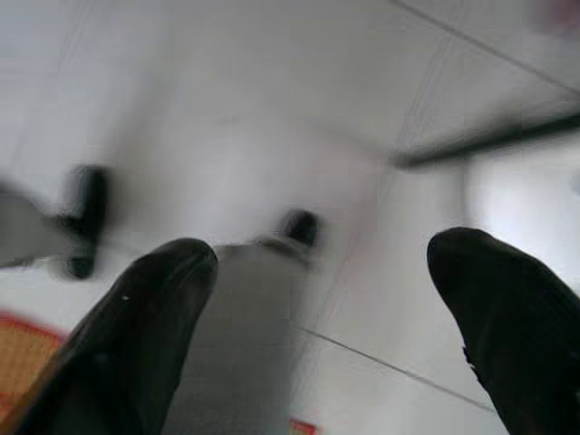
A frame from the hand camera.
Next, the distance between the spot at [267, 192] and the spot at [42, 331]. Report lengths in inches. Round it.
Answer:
18
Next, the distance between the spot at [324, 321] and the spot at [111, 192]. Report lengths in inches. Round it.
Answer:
17
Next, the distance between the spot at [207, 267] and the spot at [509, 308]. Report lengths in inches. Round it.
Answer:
3
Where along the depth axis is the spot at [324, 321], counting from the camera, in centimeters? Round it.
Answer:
62
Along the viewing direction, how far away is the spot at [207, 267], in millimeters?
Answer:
97
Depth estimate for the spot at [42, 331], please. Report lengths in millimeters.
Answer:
621
